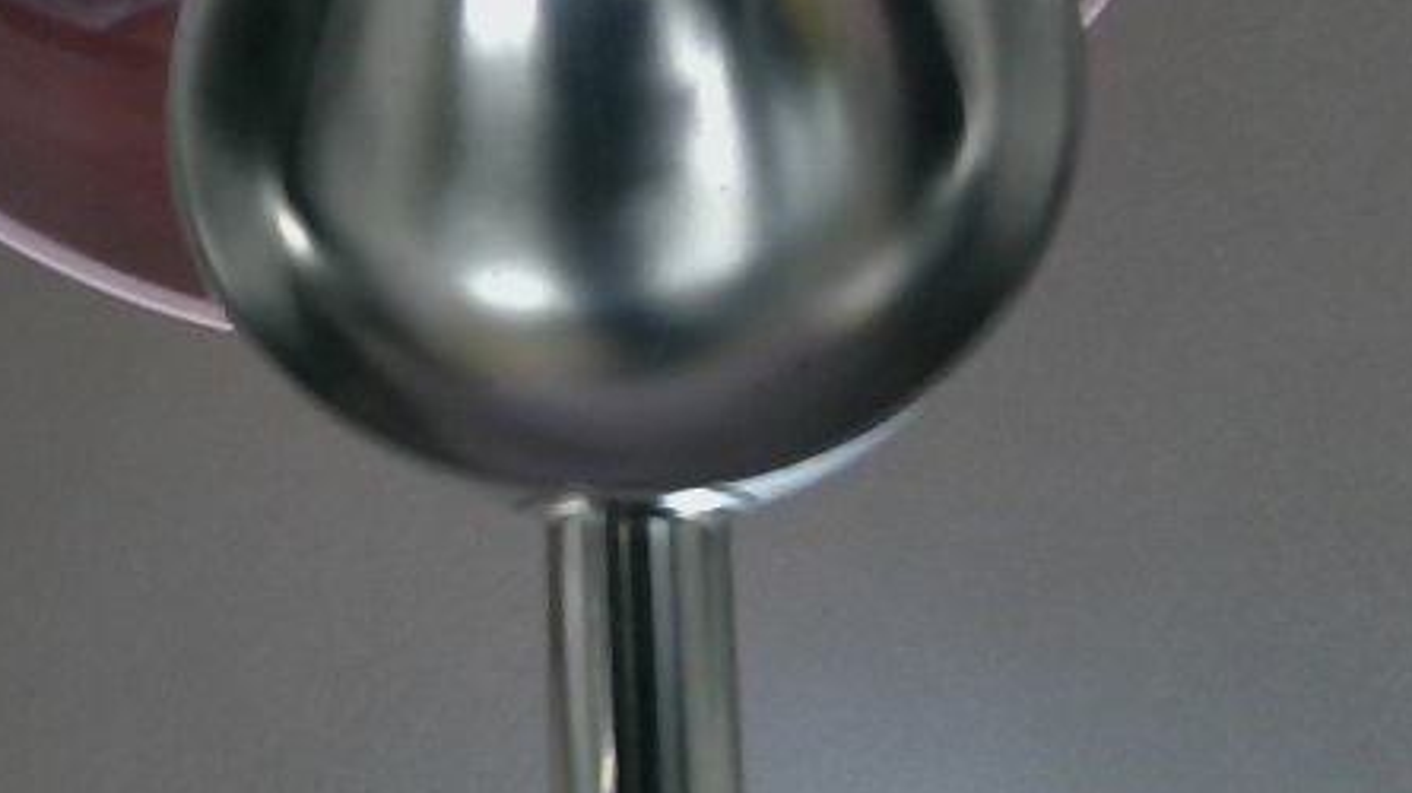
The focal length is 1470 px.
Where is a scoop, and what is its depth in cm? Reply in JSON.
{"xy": [620, 157], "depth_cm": 12.1}
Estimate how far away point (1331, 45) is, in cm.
29.8
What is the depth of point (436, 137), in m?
0.123
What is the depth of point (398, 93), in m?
0.125
